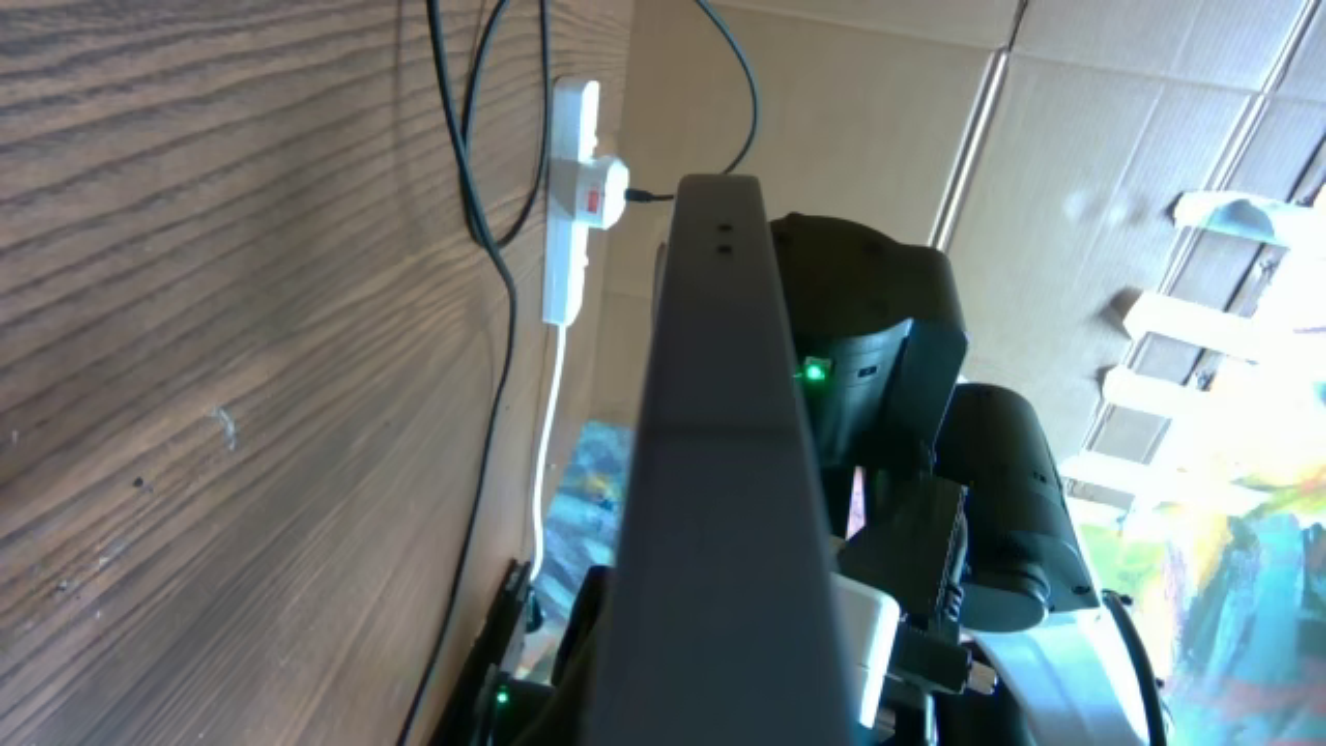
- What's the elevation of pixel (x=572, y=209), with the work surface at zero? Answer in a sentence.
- Pixel (x=572, y=209) is 2.2 centimeters above the work surface.
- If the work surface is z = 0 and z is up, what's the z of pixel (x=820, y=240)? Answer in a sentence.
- Pixel (x=820, y=240) is 16.7 centimeters above the work surface.
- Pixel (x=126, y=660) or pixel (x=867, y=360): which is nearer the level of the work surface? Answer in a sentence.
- Of pixel (x=126, y=660) and pixel (x=867, y=360), pixel (x=126, y=660) is lower.
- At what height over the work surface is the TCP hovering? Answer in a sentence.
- The fingertips are 13.6 centimeters off the work surface.
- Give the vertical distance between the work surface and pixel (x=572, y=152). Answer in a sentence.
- Measured up from the work surface, pixel (x=572, y=152) is at 1.8 centimeters.
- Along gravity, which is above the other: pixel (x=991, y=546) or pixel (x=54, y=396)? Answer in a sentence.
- The one that's higher is pixel (x=991, y=546).
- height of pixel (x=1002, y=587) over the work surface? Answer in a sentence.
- Measured up from the work surface, pixel (x=1002, y=587) is at 24.5 centimeters.
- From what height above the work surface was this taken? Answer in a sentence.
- The camera is 13.4 centimeters above the work surface.
